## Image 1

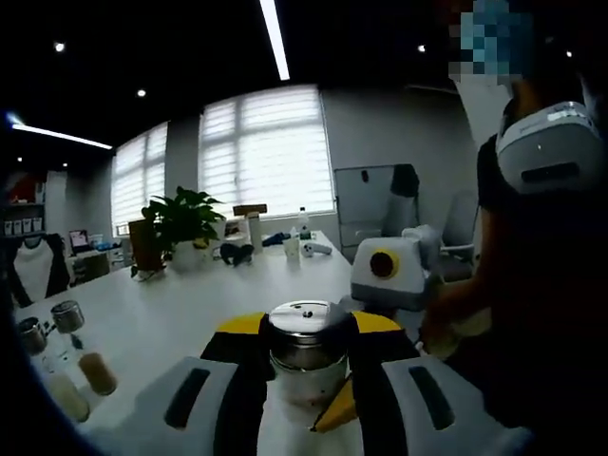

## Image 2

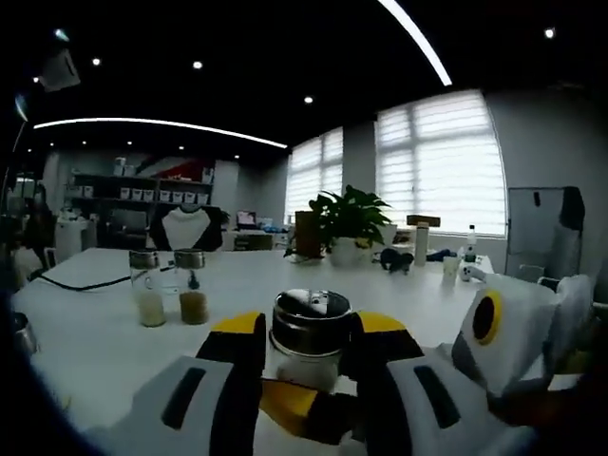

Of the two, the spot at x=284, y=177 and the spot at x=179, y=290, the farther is the spot at x=284, y=177.
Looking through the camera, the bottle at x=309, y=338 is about 8.6 cm away.
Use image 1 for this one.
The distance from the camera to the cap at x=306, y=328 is 9.1 cm.
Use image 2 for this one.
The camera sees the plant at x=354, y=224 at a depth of 87.2 cm.
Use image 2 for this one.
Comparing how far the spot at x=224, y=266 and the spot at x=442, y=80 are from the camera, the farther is the spot at x=442, y=80.
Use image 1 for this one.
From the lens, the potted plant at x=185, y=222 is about 72.3 cm away.
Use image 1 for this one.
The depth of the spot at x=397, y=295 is 15.7 cm.
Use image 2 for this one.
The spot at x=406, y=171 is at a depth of 225.1 cm.
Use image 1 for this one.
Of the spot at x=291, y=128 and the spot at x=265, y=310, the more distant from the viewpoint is the spot at x=291, y=128.
